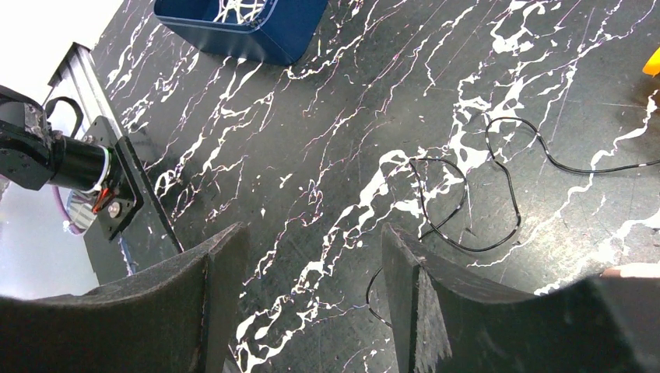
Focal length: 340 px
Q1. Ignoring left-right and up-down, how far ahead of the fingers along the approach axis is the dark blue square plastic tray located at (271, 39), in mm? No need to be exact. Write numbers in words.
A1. two hundred five millimetres

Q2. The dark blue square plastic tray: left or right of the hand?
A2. left

